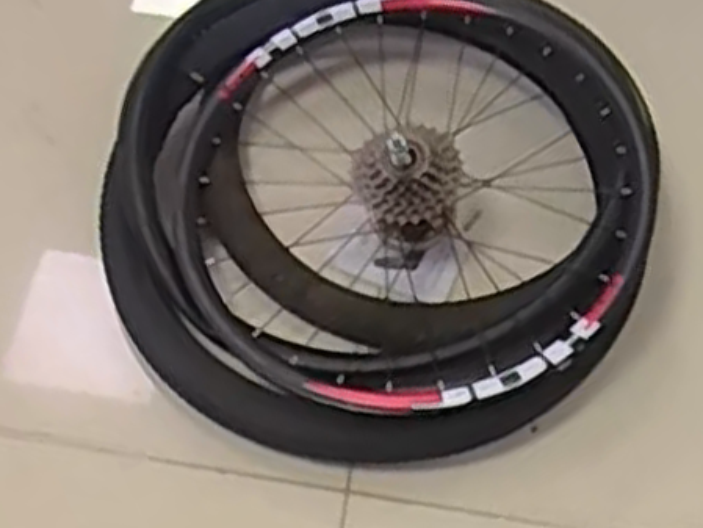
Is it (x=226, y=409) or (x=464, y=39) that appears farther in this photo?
(x=464, y=39)

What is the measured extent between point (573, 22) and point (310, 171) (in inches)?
13.02

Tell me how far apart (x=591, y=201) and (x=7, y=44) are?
4.284ft

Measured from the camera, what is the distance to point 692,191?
117.0 centimetres

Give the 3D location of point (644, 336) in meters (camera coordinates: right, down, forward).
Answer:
(0.287, 0.071, 1.105)

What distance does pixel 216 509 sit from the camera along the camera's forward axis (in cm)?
100.2

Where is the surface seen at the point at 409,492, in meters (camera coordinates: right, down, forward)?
(0.052, 0.207, 1.021)

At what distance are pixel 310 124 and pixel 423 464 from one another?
0.422 m

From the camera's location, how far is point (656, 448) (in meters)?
1.053

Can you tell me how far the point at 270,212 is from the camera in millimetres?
1121

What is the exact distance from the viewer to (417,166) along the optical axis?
1049mm

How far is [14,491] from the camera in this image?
40.39 inches

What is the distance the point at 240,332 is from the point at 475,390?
23.7cm

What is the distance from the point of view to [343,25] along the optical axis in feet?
3.980

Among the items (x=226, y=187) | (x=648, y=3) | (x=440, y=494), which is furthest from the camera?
(x=648, y=3)

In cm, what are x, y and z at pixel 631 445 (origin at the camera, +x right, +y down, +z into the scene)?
(26.2, 17.0, 105.5)

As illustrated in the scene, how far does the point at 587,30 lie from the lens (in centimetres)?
123.4

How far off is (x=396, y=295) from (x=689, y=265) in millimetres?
298

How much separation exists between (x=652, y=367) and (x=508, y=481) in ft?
0.607

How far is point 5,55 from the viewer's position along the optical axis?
204.0cm

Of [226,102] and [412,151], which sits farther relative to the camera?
[226,102]

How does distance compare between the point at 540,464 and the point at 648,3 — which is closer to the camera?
the point at 540,464

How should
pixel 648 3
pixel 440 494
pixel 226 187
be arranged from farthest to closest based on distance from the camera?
pixel 648 3
pixel 226 187
pixel 440 494
